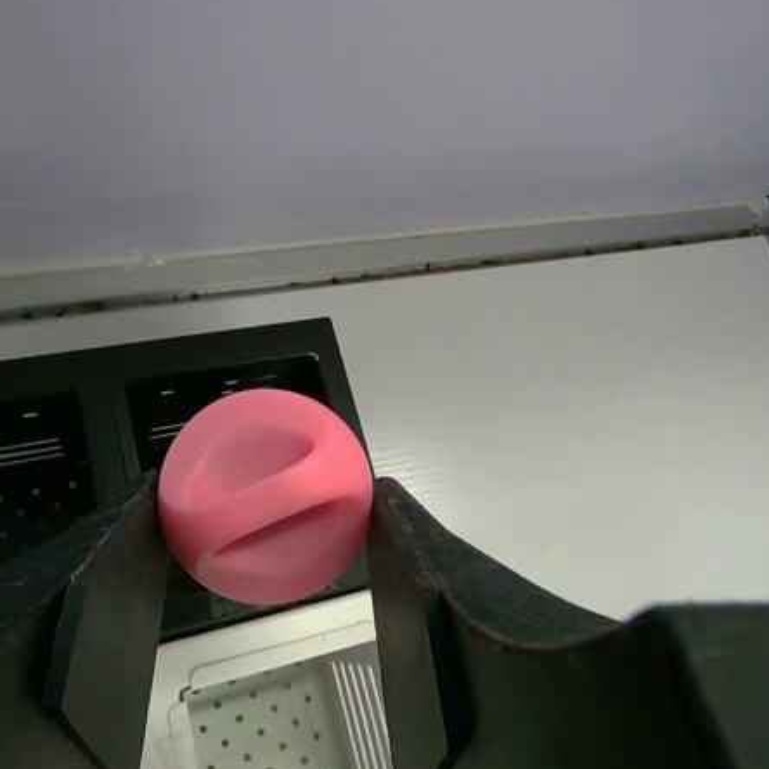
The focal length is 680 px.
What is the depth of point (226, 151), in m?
0.35
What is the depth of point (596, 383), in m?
0.46
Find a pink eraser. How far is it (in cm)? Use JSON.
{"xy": [265, 484], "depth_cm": 12.4}
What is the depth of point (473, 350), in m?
0.44
